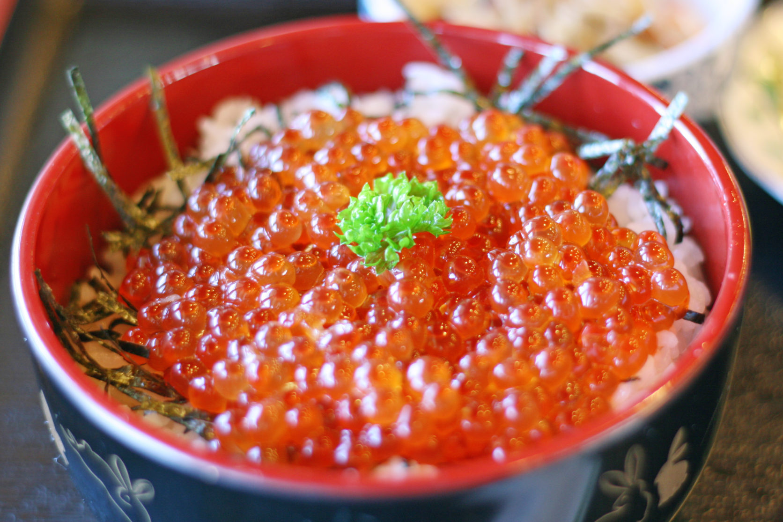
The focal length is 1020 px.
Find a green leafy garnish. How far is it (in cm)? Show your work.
Pixel: (391, 218)
Endpoints: (343, 243), (441, 194)
Span in pixels = sqrt((441 - 343)^2 + (243 - 194)^2) = 110 px
True span ≈ 2.0 cm
Depth = focal length * true span / span in pixels = 1020 * 2.0 / 110 = 18.5 cm
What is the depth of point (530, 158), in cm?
19.8
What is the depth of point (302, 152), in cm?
21.0
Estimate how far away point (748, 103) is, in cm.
26.8
